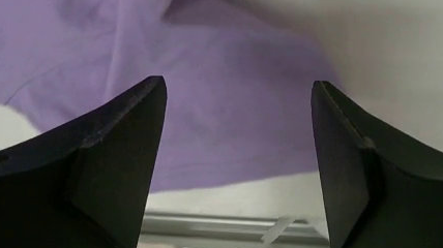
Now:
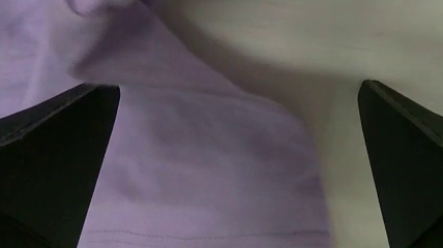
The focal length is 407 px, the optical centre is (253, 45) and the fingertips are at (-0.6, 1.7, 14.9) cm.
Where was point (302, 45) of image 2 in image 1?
out of view
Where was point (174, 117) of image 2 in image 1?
[224, 62]
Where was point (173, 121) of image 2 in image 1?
[224, 65]
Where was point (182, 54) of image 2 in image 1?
[226, 10]
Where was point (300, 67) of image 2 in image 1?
[315, 5]
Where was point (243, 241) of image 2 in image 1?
[290, 154]
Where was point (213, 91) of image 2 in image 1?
[252, 37]
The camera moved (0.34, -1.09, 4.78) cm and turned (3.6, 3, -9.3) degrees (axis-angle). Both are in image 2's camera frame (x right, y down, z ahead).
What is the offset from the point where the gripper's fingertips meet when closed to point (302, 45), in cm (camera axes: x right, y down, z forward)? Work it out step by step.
Same point in image 1: out of view, so can't triangulate
Depth: about 15.0 cm
Right of the camera = (x - centre x) * depth / focal length = (302 - 253) * 15.0 / 407 = 1.8 cm
Down from the camera = (y - centre y) * depth / focal length = (45 - 45) * 15.0 / 407 = 0.0 cm
Offset = (right, down, depth) - fingertips = (1.8, 0.0, 15.0) - (-0.6, 1.7, 14.9) = (2.4, -1.7, 0.1) cm
Between the fingers? maybe
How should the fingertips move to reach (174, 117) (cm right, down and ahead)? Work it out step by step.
Same point in image 1: (224, 62)
Lens distortion: small
With the camera's turn undone = (224, 62) rotated by (-3.6, -3, 9.3) degrees = (198, 81)
Parallax in y = 81 - 117 = -36 px
Pixels from centre = 81 - 45 = 36 px
Depth = (focal length * move down - pixels from centre * move ahead) / parallax = (407 * (-1.09) - 36 * 4.78) / (-36) = (-443.63 - 172.08) / (-36) = -615.71 / (-36) = 17.1 cm
Right of the camera = (x - centre x) * depth / focal length = (174 - 253) * 17.1 / 407 = -3.3 cm
Down from the camera = (y - centre y) * depth / focal length = (117 - 45) * 17.1 / 407 = 3.0 cm
Offset = (right, down, depth) - fingertips = (-3.3, 3.0, 17.1) - (-0.6, 1.7, 14.9) = (-2.7, 1.3, 2.2) cm
Between the fingers? no
